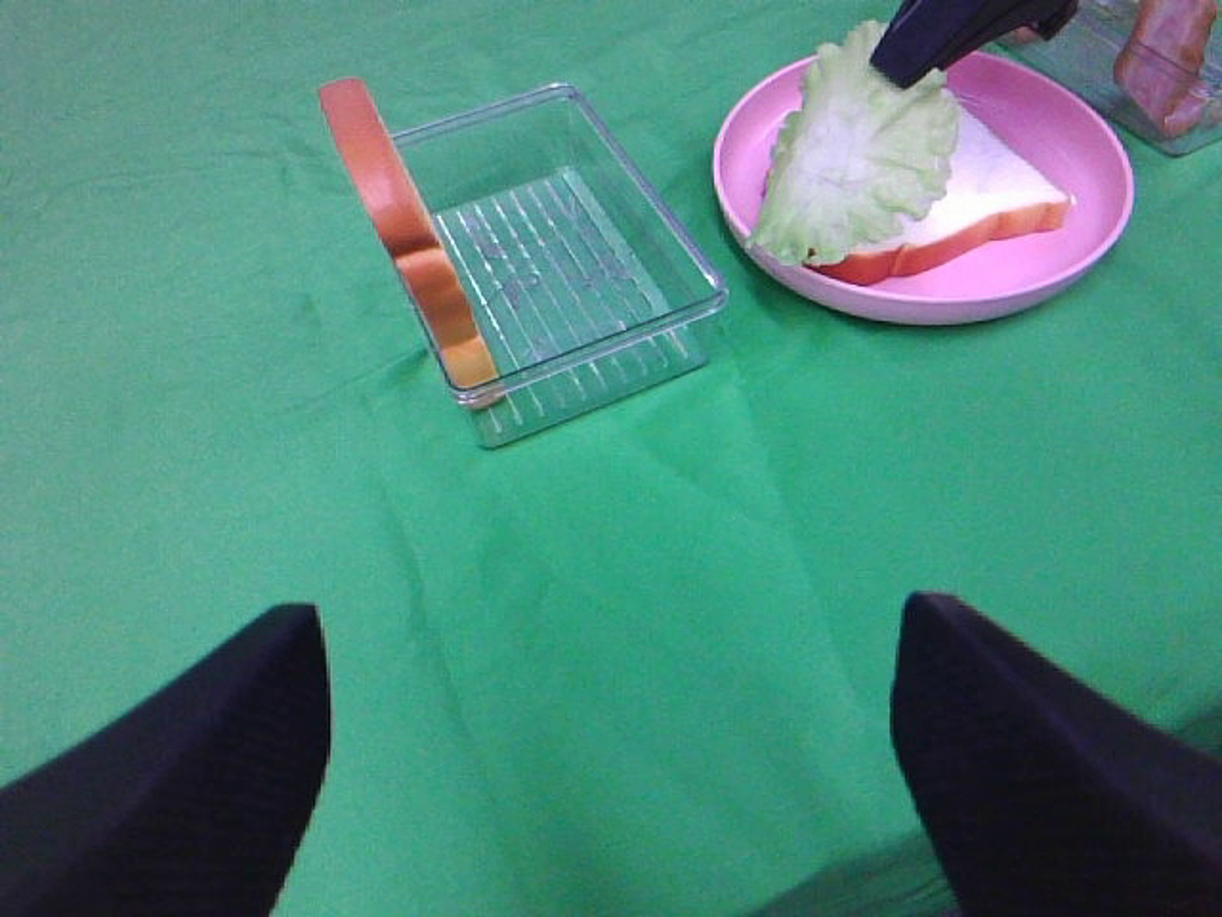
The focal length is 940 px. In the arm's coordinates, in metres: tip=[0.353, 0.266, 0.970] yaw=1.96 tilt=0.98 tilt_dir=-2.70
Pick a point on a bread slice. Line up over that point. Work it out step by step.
Bread slice: pixel (999, 199)
Where the gripper would land: below the picture
Offset right in the picture ≈ 0.186 m
Offset up in the picture ≈ 0.325 m
Picture right, in the arm's axes = (cos(yaw), sin(yaw)) = (cos(1.96), sin(1.96)) = (-0.379, 0.925)
Picture up, in the arm's axes = (-sin(yaw), cos(yaw)) = (-0.925, -0.379)
Move = offset right · picture right + offset up · picture up = 0.186 · (-0.379, 0.925) + 0.325 · (-0.925, -0.379) = (-0.371, 0.049) m
New position = tip + move = (0.353, 0.266) + (-0.371, 0.049) = (-0.018, 0.315) m
Distance to move = √((-0.371)² + 0.049²) = 0.374 m
Lined up before moving (within 0.02 m)? 0.374 ≥ 0.02, so no
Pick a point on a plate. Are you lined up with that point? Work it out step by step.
Plate: pixel (1007, 276)
Where the gripper would land: below the picture
Offset right in the picture ≈ 0.187 m
Offset up in the picture ≈ 0.290 m
Picture right, in the arm's axes = (cos(yaw), sin(yaw)) = (cos(1.96), sin(1.96)) = (-0.379, 0.925)
Picture up, in the arm's axes = (-sin(yaw), cos(yaw)) = (-0.925, -0.379)
Move = offset right · picture right + offset up · picture up = 0.187 · (-0.379, 0.925) + 0.290 · (-0.925, -0.379) = (-0.339, 0.063) m
New position = tip + move = (0.353, 0.266) + (-0.339, 0.063) = (0.014, 0.329) m
Distance to move = √((-0.339)² + 0.063²) = 0.345 m
Lined up (within 0.02 m)? 0.345 ≥ 0.02, so no
